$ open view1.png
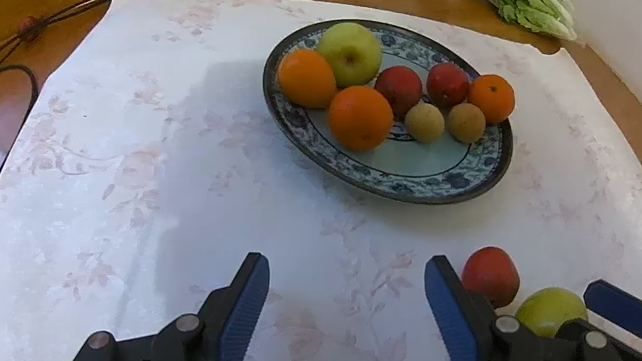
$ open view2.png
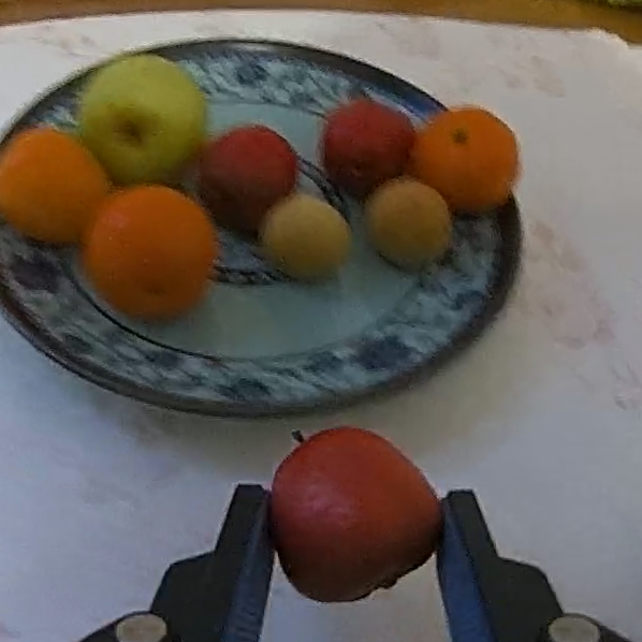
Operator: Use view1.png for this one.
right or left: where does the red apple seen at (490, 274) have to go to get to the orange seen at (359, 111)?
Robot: left
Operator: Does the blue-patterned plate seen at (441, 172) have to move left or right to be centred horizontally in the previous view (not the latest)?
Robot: left
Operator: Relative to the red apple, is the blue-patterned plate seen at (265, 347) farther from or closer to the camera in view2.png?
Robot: farther
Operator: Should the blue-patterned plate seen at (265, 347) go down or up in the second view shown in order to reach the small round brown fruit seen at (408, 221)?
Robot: up
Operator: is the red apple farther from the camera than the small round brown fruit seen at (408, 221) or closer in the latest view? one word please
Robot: closer
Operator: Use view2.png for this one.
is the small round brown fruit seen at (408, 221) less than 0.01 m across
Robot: No.
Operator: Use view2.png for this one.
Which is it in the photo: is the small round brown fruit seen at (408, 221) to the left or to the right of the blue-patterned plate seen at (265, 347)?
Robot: right
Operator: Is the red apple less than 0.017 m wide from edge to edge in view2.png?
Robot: No.
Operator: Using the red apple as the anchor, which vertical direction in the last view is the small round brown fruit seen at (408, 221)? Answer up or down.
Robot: up
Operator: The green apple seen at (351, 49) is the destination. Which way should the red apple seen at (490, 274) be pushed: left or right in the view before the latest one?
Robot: left
